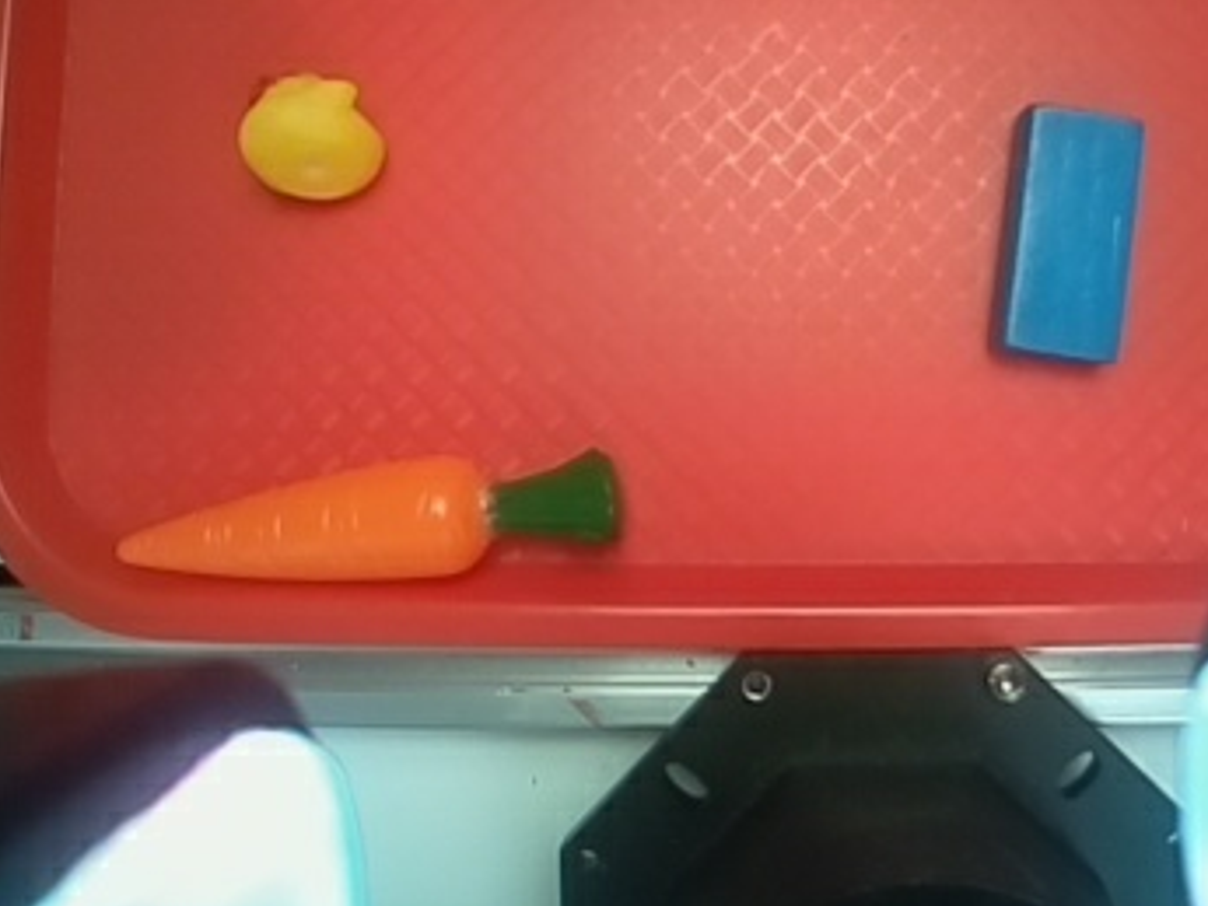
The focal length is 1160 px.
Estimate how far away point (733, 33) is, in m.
0.301
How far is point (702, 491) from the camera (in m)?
0.292
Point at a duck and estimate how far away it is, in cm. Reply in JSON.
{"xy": [313, 138], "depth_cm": 27.5}
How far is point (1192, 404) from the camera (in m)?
0.295
